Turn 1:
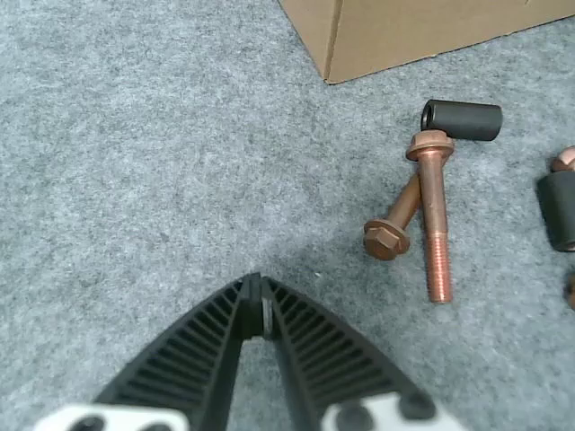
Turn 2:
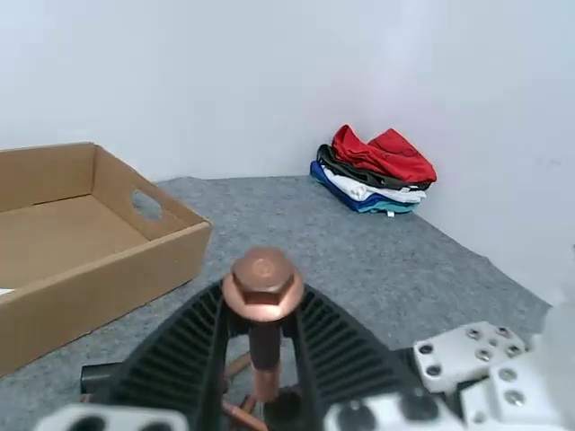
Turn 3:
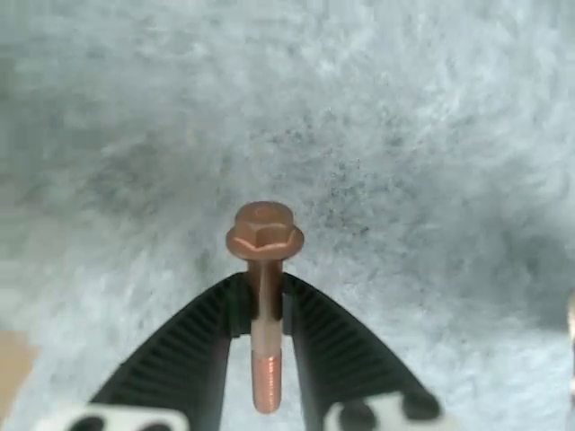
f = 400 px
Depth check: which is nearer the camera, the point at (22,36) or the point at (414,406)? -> That's the point at (414,406).
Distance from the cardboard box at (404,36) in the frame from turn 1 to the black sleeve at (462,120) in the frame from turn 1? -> Just about 0.050 meters.
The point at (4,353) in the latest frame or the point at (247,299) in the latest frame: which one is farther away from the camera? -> The point at (4,353) in the latest frame sits farther back.
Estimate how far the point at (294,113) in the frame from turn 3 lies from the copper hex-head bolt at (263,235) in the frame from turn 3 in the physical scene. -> Looks like 0.053 meters.
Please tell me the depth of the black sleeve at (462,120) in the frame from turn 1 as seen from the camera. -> Roughly 0.198 meters.
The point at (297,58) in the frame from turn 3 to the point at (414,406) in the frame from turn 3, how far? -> The distance is about 0.106 meters.
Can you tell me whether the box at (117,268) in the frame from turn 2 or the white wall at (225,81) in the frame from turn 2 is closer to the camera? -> The box is closer.
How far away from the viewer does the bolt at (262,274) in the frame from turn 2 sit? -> It's about 0.113 meters away.
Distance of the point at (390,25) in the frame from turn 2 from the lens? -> Looks like 0.686 meters.
